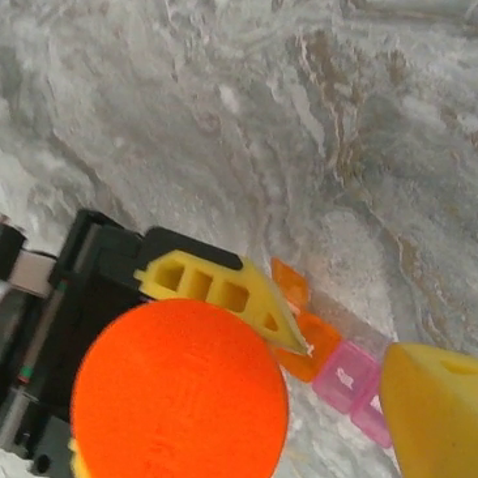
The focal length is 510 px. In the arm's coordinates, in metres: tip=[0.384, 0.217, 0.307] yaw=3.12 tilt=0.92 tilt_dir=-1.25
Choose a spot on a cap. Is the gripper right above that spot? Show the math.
Cap: at (179, 393)
Where the gripper would land: (231, 375)
Error right in the picture ~ -0.012 m
Error up in the picture ~ -0.003 m
Picture right, in the arm's axes = (cos(yaw), sin(yaw)) = (cos(3.12), sin(3.12)) = (-1.000, 0.022)
Picture up, in the arm's axes = (-sin(yaw), cos(yaw)) = (-0.022, -1.000)
Move = error right * picture right + error up * picture up = -0.012 * (-1.000, 0.022) + (-0.003) * (-0.022, -1.000) = (0.012, 0.003) m
Goal = tip + move = (0.384, 0.217) + (0.012, 0.003) = (0.396, 0.220) m
Distance to move = sqrt(0.012**2 + 0.003**2) = 0.012 m
Lined up (within 0.02 m)? 0.012 < 0.02, so yes
